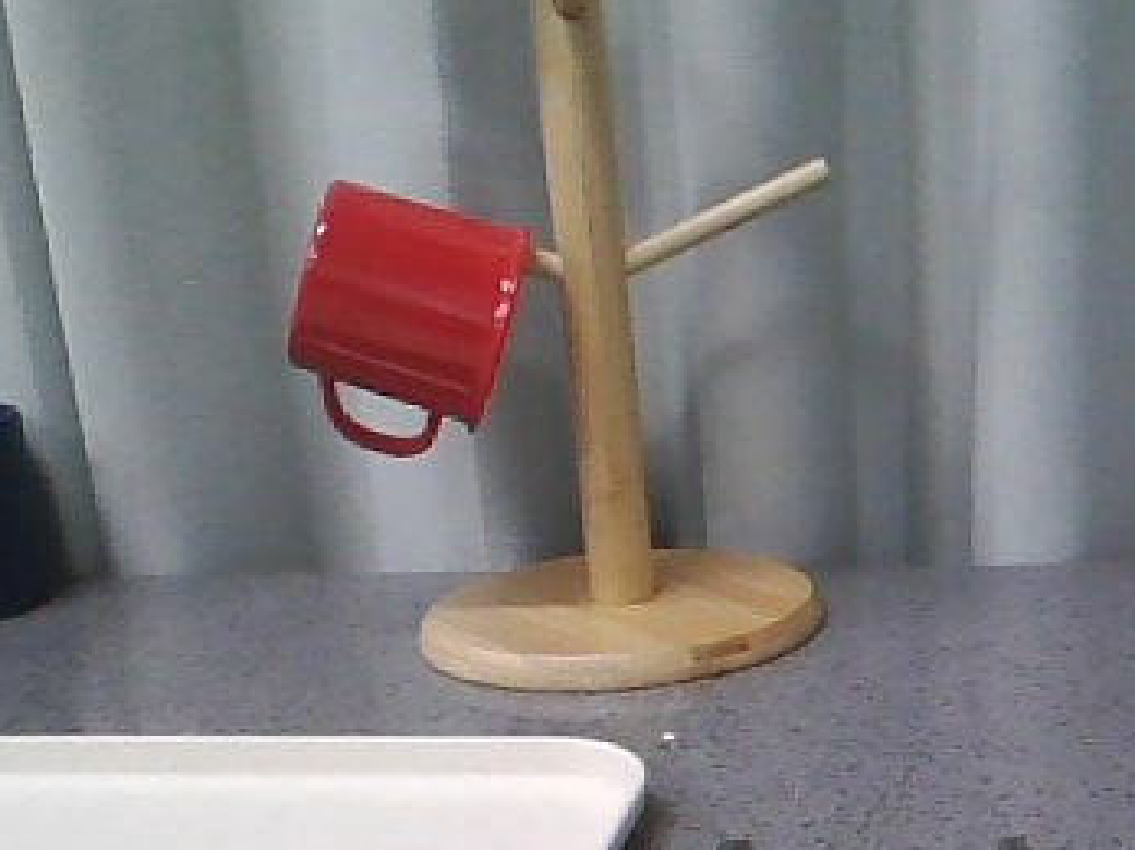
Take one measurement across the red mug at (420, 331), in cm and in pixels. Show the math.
Actual size ≈ 6.7 cm
Opposite edges: (297, 299), (502, 353)
Size in pixels = √((502 - 297)² + (353 - 299)²) = 212 px
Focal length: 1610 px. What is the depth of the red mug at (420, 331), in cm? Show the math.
Distance from the camera = focal length · actual size / size in pixels = 1610 · 6.7 / 212 = 50.9 cm
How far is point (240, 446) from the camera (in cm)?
71.2
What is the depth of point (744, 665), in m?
0.557
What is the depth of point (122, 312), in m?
0.685
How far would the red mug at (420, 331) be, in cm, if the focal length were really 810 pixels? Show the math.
Distance from the camera = focal length · actual size / size in pixels = 810 · 6.7 / 212 = 25.6 cm
